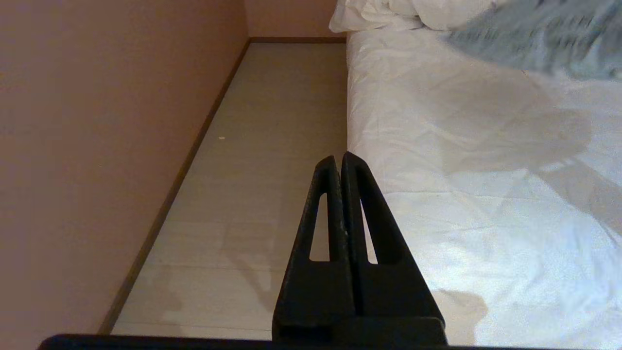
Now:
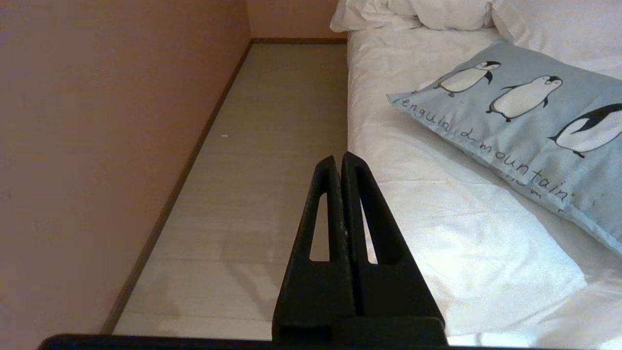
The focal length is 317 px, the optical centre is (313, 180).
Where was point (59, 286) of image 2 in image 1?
[48, 298]
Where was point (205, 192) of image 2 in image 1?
[202, 196]
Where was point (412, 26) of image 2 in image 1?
[413, 27]
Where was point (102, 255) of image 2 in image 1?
[94, 265]
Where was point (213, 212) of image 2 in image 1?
[209, 217]
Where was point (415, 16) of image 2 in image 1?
[416, 17]
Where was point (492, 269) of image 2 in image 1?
[501, 287]
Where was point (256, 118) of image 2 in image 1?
[254, 119]
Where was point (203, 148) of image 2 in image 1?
[200, 151]
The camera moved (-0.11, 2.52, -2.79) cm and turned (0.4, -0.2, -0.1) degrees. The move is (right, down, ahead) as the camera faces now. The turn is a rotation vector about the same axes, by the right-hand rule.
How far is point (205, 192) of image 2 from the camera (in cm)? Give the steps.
Same point in image 1: (202, 196)
Lens distortion: small
Corrected for the turn = (202, 196) rotated by (-0.4, 0.2, 0.1) degrees = (203, 198)
Parallax in y = 198 - 192 = 6 px, too small to triangulate
Depth by eye ≈ 137.9 cm
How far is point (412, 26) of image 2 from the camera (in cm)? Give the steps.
Same point in image 1: (413, 27)
Lens distortion: small
Corrected for the turn = (413, 27) rotated by (-0.4, 0.2, 0.1) degrees = (414, 30)
Parallax in y = 30 - 26 = 4 px, too small to triangulate
Depth by eye ≈ 113.3 cm
